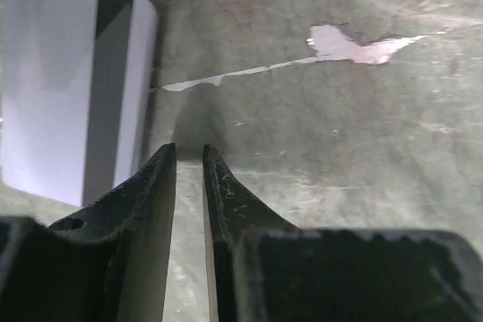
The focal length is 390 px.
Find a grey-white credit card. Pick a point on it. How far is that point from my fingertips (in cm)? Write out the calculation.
Where the fingertips would meet: at (189, 154), depth ~ 14.9 cm
Grey-white credit card: at (78, 30), depth ~ 13.3 cm
Forward = object depth - fingertip depth = 13.3 - 14.9 = -1.6 cm
Right of the fingertips ~ -3.7 cm
Down from the fingertips ~ -4.5 cm
Straight-line distance = sqrt(forward**2 + right**2 + down**2) = sqrt((-1.6)**2 + (-3.7)**2 + (-4.5)**2) = 6.0 cm
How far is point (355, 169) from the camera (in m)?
0.14
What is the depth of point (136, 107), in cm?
14.1
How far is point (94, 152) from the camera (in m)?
0.15
